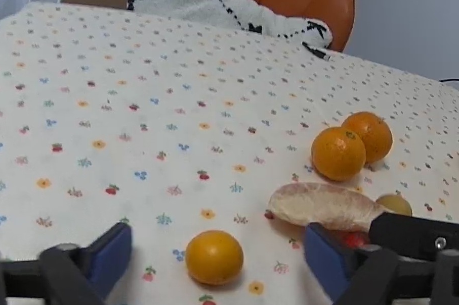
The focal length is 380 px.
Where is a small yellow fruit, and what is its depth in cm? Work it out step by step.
Position in the image: (214, 255)
Edges: (184, 257), (243, 257)
Apparent size = 243 - 184 = 59 px
Physical size ≈ 2.5 cm
Distance from the camera = focal length * physical size / apparent size = 380 * 2.5 / 59 = 16.1 cm
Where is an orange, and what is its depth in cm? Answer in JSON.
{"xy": [338, 150], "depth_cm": 24.5}
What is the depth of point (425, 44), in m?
1.282
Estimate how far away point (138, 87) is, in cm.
29.9
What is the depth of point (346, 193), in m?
0.209
